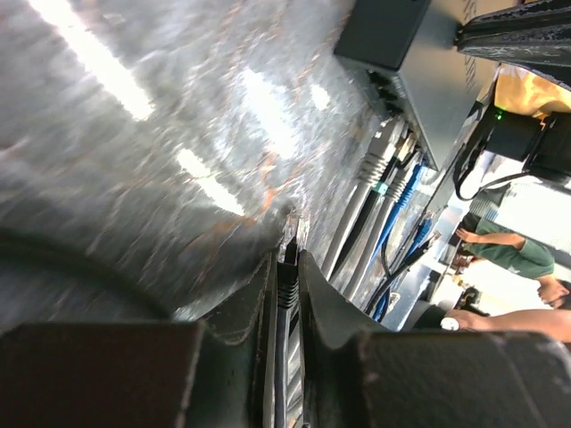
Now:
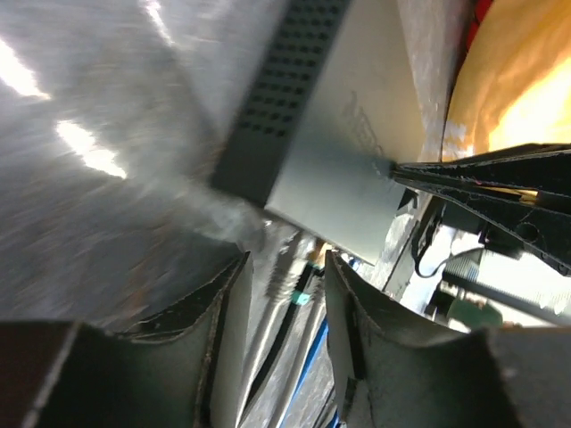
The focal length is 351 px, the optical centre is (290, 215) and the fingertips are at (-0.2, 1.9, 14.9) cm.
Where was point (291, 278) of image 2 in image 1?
[381, 163]
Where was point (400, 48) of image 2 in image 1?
out of view
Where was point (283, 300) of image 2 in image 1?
[371, 184]
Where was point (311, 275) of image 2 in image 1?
[393, 167]
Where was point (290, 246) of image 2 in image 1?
[383, 132]
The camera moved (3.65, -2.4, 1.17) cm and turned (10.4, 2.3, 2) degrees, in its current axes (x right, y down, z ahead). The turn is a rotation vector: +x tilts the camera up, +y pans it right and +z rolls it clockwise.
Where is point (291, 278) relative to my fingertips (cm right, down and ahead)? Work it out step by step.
In image 1: (381, 163)
Lens distortion: small
With the camera's turn undone = (381, 163) rotated by (-10.4, -2.3, -2) degrees = (364, 224)
Disparity in x = 364 - 291 = 73 px
Pixels from centre = 364 - 290 = 74 px
Depth = (focal length · move right - pixels from centre · move ahead) / disparity = (351 · 3.65 - 74 · 1.17) / 73 = (1281.15 - 86.58) / 73 = 1194.57 / 73 = 16.4 cm
Right of the camera = (x - centre x) · depth / focal length = (291 - 290) · 16.4 / 351 = 0.0 cm
Down from the camera = (y - centre y) · depth / focal length = (278 - 215) · 16.4 / 351 = 2.9 cm
From the fingertips = (right, down, depth) - fingertips = (0.0, 2.9, 16.4) - (-0.2, 1.9, 14.9) = (0.2, 1.0, 1.5) cm
Would closing now pinch that exact spot? maybe
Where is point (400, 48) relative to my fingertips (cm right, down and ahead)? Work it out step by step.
In image 1: out of view, so can't triangulate
Estimated depth ≈ 15.6 cm
Right of the camera = (x - centre x) · depth / focal length = (400 - 290) · 15.6 / 351 = 4.9 cm
Down from the camera = (y - centre y) · depth / focal length = (48 - 215) · 15.6 / 351 = -7.4 cm
From the fingertips = (right, down, depth) - fingertips = (4.9, -7.4, 15.6) - (-0.2, 1.9, 14.9) = (5.1, -9.3, 0.7) cm
Would closing now pinch that exact spot? no
